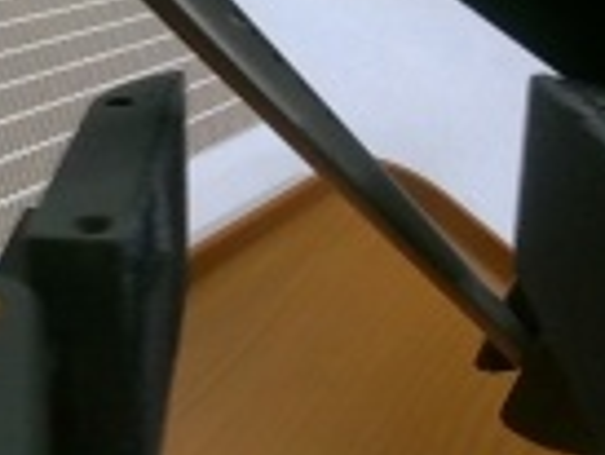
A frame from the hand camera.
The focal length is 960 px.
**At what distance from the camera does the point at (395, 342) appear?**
around 0.289 m

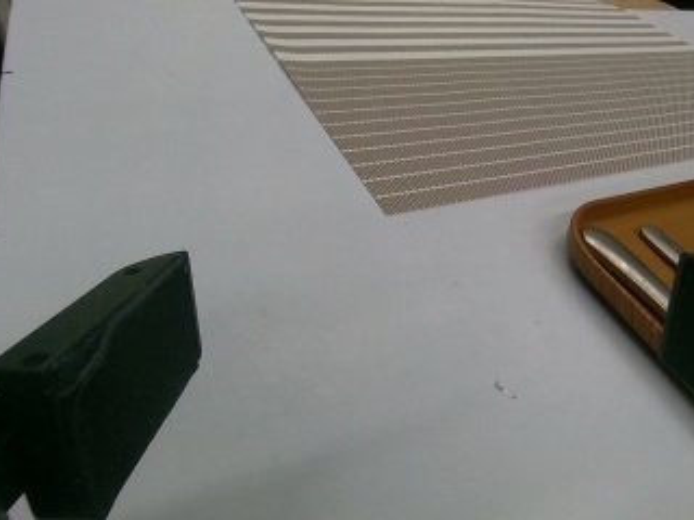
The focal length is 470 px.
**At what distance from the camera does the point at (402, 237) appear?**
around 0.207 m

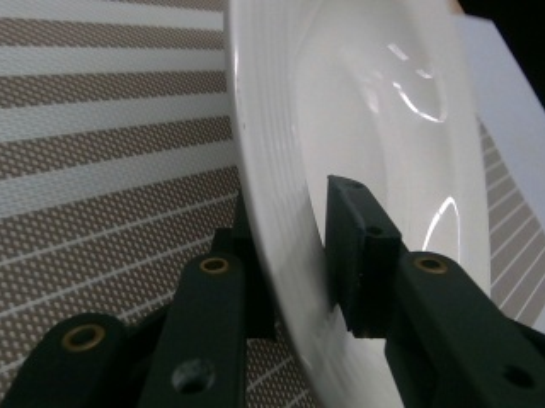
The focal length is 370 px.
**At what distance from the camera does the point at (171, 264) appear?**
around 0.121 m

